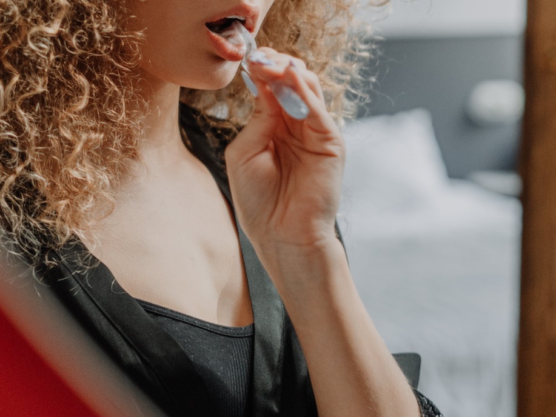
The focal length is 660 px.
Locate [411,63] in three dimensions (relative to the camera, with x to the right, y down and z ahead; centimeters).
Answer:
(68, -74, 337)

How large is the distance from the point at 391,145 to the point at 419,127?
30 centimetres

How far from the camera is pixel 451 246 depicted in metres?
2.34

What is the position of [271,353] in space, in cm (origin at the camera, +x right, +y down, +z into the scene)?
(-1, 14, 61)

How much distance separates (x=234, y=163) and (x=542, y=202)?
2.72 feet

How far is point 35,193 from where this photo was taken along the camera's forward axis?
21.2 inches

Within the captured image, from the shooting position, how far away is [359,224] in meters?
2.56

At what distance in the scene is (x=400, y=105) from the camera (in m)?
3.42

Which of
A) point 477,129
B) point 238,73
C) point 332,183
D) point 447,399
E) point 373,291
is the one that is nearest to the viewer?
point 332,183

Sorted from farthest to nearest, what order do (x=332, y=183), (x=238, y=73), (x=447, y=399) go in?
(x=447, y=399) > (x=238, y=73) > (x=332, y=183)

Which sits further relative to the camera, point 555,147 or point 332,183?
point 555,147

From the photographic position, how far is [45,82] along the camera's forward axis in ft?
1.76

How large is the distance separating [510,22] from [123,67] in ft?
10.8

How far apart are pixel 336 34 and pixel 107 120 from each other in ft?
1.10

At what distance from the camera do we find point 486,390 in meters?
1.64

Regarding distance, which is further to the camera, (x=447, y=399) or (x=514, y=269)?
(x=514, y=269)

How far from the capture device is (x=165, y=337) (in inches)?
21.1

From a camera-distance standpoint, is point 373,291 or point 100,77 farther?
point 373,291

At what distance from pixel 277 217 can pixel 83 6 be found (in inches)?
9.7

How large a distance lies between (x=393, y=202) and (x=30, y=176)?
94.8 inches

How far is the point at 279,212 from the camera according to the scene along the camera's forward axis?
1.71ft

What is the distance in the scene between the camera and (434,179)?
3.06m

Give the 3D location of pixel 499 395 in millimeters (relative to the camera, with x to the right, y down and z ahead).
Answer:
(550, 465, 1640)
